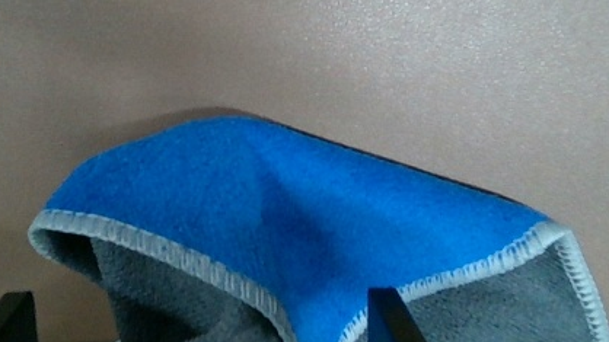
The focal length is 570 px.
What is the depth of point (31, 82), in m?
0.177
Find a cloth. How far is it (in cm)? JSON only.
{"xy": [235, 236], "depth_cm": 14.6}
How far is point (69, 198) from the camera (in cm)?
15.0
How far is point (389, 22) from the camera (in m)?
0.169
